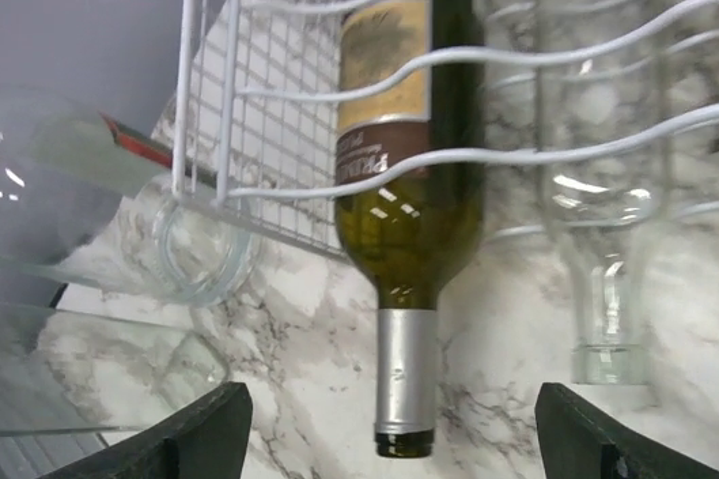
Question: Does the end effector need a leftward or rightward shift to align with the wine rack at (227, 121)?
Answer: Confirmed: left.

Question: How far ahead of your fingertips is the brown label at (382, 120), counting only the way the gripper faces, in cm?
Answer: 15 cm from the fingertips.

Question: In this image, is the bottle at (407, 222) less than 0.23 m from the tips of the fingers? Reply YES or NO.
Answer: YES

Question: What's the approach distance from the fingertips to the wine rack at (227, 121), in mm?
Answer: About 134 mm.

